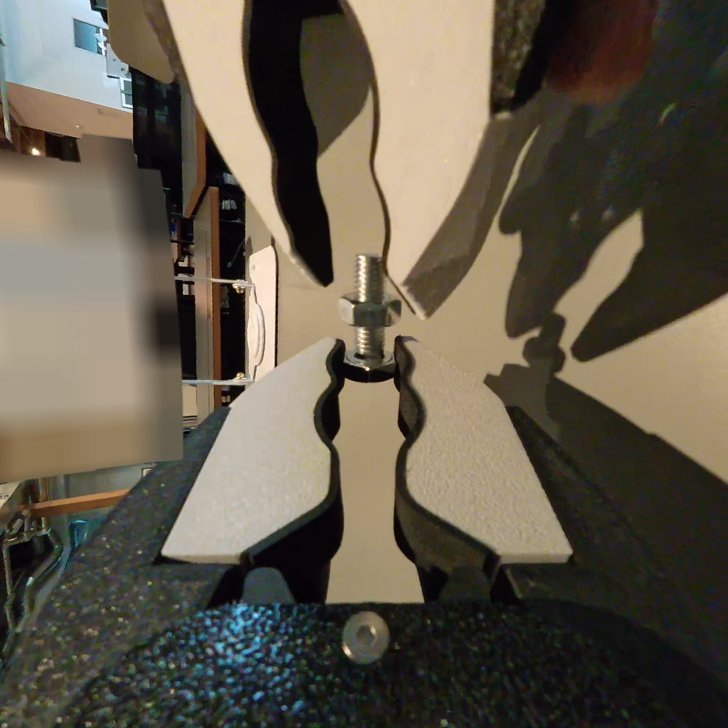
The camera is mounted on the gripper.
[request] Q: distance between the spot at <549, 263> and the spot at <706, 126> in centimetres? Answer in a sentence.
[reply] The Euclidean distance from the spot at <549, 263> to the spot at <706, 126> measures 5.4cm.
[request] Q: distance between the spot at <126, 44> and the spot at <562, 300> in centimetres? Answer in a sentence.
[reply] The Euclidean distance from the spot at <126, 44> to the spot at <562, 300> measures 201.0cm.
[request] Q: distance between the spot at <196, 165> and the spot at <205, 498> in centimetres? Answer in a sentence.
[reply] The Euclidean distance from the spot at <196, 165> to the spot at <205, 498> measures 183.4cm.
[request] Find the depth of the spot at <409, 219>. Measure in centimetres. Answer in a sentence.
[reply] The spot at <409, 219> is at a depth of 7.9cm.
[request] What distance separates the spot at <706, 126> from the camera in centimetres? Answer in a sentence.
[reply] The spot at <706, 126> is at a depth of 10.4cm.
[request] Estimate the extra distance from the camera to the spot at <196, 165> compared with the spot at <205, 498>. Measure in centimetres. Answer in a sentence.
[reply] The additional distance from the camera to the spot at <196, 165>, beyond the spot at <205, 498>, is 151.3cm.
